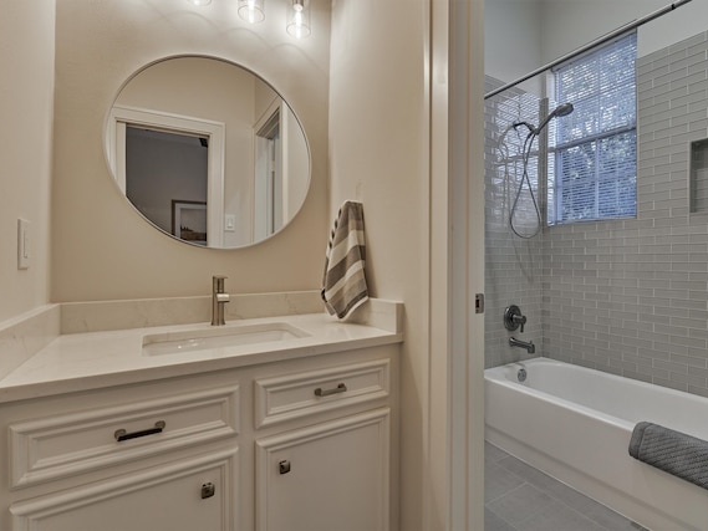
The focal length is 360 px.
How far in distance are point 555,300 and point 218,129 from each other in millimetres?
2354

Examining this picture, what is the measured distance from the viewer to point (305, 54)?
1.73 metres

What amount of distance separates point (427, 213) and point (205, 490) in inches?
38.1

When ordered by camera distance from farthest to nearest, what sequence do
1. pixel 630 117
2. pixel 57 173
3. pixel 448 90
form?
1. pixel 630 117
2. pixel 57 173
3. pixel 448 90

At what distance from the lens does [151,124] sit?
56.7 inches

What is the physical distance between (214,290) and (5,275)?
62 centimetres

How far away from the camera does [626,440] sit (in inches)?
56.2

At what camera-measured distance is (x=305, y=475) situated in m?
1.06

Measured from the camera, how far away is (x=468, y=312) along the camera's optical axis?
106 centimetres

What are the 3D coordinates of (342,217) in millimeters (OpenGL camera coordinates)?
(-42, 197, -1456)

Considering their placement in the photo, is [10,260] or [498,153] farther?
[498,153]

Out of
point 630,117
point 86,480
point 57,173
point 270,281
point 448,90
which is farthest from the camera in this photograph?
point 630,117

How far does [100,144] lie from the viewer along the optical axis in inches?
52.9

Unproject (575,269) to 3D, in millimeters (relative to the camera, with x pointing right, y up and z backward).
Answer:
(1498, -24, -2365)

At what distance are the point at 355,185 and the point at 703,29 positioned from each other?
82.0 inches

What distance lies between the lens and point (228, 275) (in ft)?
5.14

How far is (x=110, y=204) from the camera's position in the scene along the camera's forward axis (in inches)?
53.5

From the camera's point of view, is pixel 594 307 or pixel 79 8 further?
pixel 594 307

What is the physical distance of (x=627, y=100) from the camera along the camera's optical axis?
83.7 inches

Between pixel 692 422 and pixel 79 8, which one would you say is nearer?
pixel 79 8

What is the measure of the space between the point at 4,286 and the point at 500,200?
2.37 m

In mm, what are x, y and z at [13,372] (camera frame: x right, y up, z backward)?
(-734, -231, -799)

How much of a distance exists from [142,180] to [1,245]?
0.64 meters
